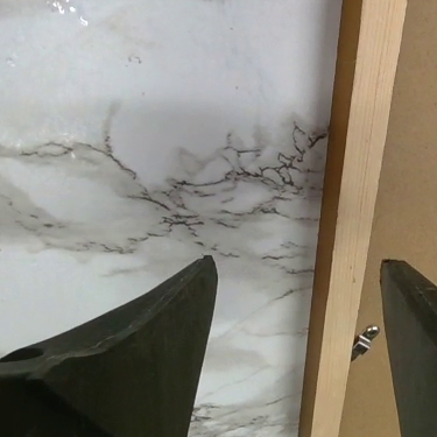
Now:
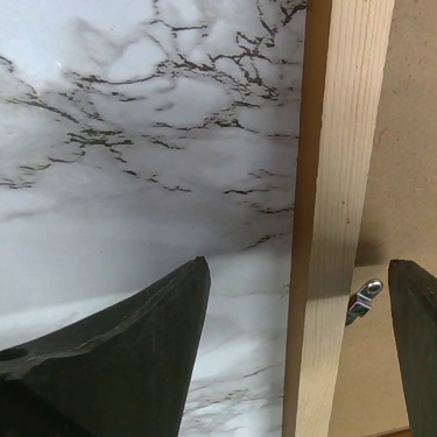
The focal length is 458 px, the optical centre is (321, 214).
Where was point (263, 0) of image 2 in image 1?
[297, 133]
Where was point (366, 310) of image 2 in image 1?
[366, 349]
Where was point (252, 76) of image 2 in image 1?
[287, 180]
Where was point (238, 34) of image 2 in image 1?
[279, 154]
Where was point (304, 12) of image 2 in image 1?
[325, 139]
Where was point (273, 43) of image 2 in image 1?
[302, 159]
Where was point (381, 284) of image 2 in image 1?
[378, 329]
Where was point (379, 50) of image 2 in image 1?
[373, 166]
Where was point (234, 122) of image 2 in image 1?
[273, 210]
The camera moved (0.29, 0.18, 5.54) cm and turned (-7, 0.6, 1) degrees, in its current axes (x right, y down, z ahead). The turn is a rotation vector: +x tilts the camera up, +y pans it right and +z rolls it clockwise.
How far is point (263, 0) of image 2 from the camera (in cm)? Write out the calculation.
In image 1: (297, 133)
Lens distortion: small
With the camera's turn undone = (297, 133) rotated by (7, -0.6, -1) degrees = (289, 74)
Disparity in y = 74 - 0 = 74 px
Pixels from centre = 74 - 214 = -140 px
Depth = (focal length * move down - pixels from centre * move ahead) / disparity = (458 * 0.18 - (-140) * 5.54) / 74 = (82.44 - (-775.6)) / 74 = 858.04 / 74 = 11.6 cm
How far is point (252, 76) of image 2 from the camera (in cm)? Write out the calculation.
In image 1: (287, 180)
Lens distortion: small
With the camera's turn undone = (287, 180) rotated by (7, -0.6, -1) degrees = (280, 124)
Disparity in y = 124 - 76 = 48 px
Pixels from centre = 124 - 214 = -90 px
Depth = (focal length * move down - pixels from centre * move ahead) / disparity = (458 * 0.18 - (-90) * 5.54) / 48 = (82.44 - (-498.6)) / 48 = 581.04 / 48 = 12.1 cm
